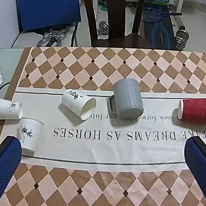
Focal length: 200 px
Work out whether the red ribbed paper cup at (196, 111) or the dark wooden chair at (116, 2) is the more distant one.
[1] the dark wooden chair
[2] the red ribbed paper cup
[1]

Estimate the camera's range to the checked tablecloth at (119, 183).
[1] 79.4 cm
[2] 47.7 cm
[2]

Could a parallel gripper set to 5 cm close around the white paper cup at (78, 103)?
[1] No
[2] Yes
[1]

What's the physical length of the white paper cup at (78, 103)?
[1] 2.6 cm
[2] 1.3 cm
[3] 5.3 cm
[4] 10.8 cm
[4]

